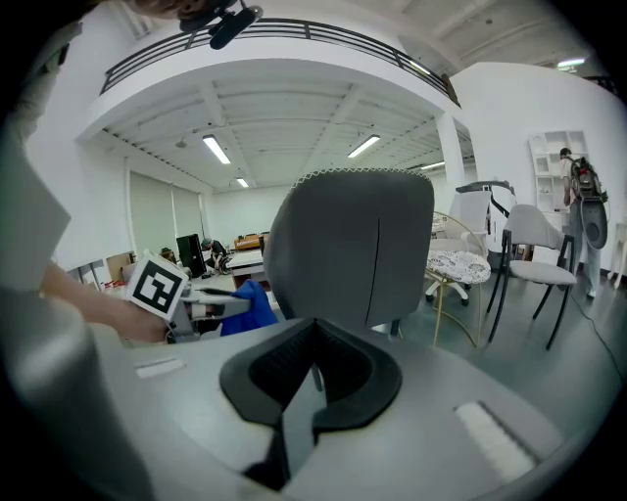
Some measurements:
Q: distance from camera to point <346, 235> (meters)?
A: 0.236
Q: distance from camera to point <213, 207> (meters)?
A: 4.749
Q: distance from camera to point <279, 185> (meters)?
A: 5.043
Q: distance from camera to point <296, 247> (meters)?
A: 0.228
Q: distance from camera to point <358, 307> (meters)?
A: 0.317
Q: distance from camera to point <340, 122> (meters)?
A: 2.100
